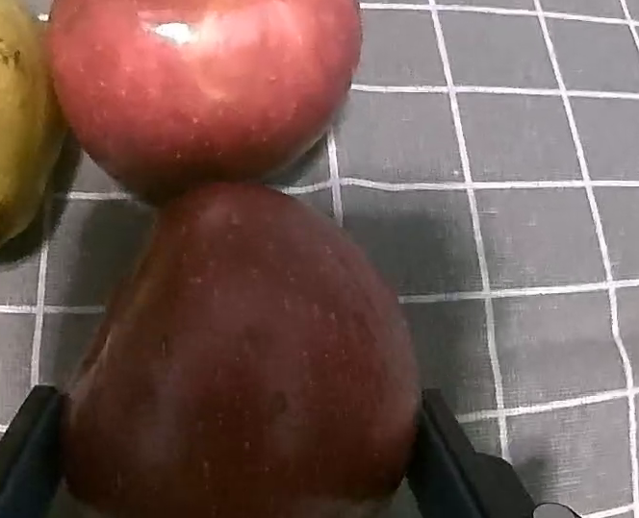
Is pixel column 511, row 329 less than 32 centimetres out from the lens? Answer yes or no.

Yes.

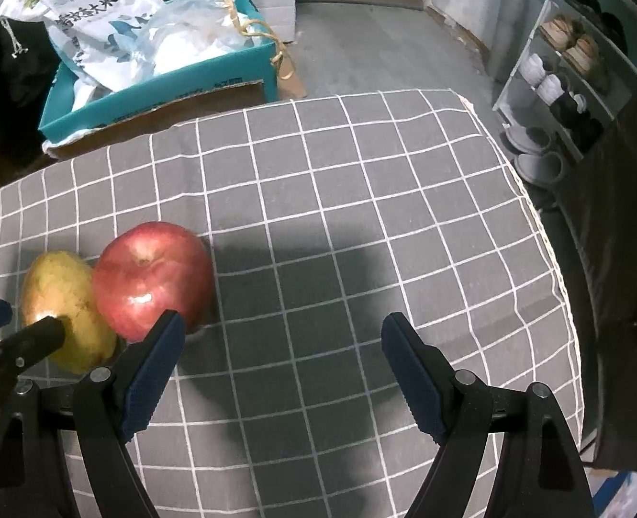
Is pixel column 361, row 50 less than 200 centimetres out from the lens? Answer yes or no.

Yes.

